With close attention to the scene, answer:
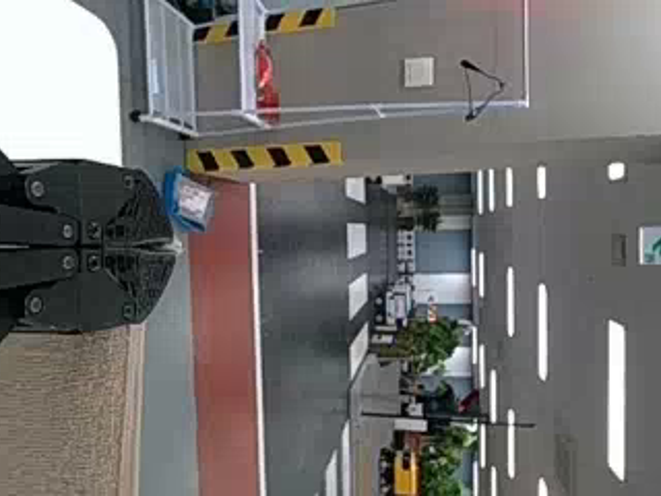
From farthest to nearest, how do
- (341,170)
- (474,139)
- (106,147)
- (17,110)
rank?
(341,170) > (474,139) > (106,147) > (17,110)

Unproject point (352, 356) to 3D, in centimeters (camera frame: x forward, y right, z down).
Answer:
(688.2, 33.1, 166.6)

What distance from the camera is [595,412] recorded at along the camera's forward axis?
13.750 feet

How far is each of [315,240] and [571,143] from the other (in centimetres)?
322.4

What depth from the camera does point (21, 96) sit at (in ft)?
1.447

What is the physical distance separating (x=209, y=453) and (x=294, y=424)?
1658 mm

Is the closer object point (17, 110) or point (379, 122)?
point (17, 110)

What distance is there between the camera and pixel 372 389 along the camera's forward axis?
8346 millimetres

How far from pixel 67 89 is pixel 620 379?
4.220 meters

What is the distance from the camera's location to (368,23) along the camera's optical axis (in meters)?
2.026

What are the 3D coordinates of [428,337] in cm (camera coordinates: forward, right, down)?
(934.3, 203.6, 187.1)

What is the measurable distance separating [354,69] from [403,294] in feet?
26.556

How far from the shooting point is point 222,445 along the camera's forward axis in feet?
8.725

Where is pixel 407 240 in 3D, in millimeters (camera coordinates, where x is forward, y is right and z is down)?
(14033, 2412, -224)

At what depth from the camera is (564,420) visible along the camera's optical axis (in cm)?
515.0

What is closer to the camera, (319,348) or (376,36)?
(376,36)

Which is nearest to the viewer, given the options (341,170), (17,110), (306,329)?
(17,110)

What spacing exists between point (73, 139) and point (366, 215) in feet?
27.426

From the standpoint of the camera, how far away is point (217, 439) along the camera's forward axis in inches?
102.39

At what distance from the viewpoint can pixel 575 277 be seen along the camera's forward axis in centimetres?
476.1

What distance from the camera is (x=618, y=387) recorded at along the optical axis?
141.83 inches

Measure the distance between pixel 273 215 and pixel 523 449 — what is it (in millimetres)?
6276

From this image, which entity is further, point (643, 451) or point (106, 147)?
point (643, 451)
